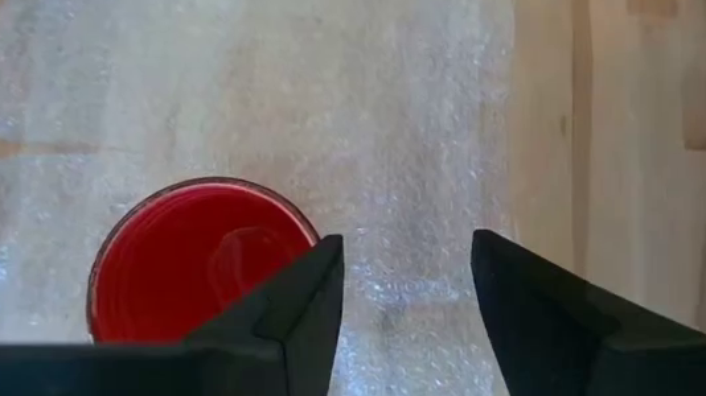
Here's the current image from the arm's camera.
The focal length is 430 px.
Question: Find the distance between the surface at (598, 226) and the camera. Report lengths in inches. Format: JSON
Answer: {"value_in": 11.3}

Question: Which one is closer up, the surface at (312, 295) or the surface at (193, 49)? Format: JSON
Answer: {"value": "surface at (312, 295)"}

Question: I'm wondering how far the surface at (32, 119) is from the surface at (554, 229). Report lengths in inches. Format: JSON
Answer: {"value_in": 13.2}

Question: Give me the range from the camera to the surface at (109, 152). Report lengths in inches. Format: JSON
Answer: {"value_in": 10.3}

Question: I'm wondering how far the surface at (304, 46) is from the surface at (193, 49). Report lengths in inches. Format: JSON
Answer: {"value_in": 2.8}

